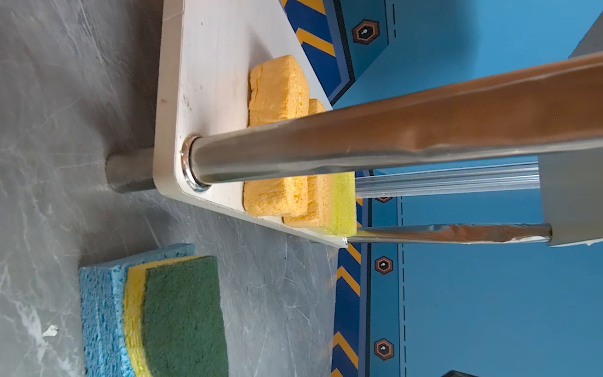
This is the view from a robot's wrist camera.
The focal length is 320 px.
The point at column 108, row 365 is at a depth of 6.0 inches.
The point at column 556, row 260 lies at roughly 32.8 inches from the camera.
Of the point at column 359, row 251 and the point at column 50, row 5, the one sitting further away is the point at column 359, row 251.
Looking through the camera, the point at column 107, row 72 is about 7.5 inches away.
